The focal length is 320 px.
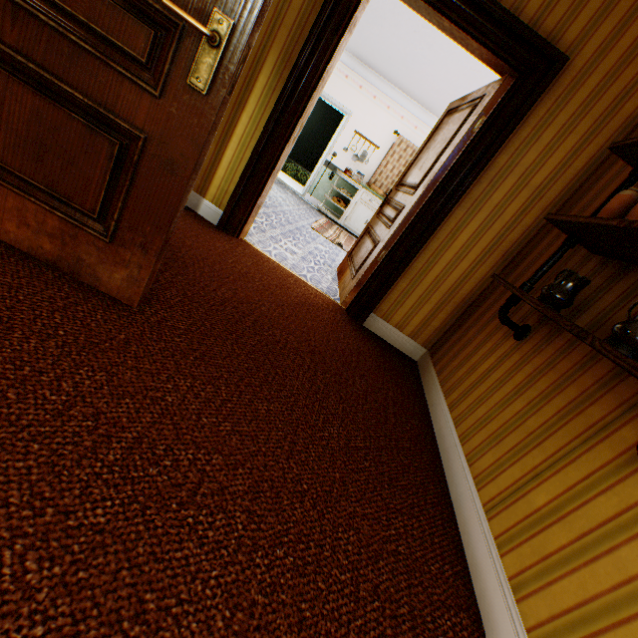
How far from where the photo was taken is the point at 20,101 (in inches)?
45.7

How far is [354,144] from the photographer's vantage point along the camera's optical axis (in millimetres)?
7984

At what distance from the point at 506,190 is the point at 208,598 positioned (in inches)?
120

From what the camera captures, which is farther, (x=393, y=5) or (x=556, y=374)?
(x=393, y=5)

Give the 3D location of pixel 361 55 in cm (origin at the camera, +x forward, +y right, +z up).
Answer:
(690, 92, 571)

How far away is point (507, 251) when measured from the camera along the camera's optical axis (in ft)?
8.92

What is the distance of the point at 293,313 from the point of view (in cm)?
247

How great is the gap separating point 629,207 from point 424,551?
176 cm

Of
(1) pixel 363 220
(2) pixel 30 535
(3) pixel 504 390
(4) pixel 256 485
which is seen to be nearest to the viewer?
(2) pixel 30 535

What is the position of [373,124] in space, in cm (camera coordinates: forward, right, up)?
(777, 132, 475)

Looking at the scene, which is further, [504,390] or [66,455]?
[504,390]

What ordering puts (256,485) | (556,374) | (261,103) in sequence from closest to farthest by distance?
(256,485), (556,374), (261,103)

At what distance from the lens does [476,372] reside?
2221 mm

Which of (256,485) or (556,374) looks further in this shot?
(556,374)

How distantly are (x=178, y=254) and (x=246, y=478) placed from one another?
1610 millimetres

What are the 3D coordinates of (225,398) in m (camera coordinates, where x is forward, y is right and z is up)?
(1.39, -0.41, -0.35)

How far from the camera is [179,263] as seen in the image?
2094 mm

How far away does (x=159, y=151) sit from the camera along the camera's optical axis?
1.23m

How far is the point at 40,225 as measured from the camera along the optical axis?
1.36 metres

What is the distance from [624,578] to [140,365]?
5.78 ft

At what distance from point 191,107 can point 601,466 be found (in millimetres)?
2012

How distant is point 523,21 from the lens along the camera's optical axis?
7.22ft

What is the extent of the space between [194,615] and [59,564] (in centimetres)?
34
